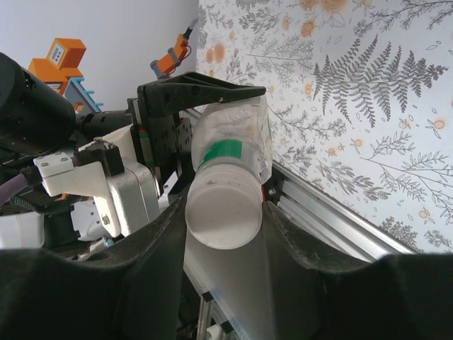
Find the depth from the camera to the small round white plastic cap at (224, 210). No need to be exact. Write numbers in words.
Fourteen centimetres.
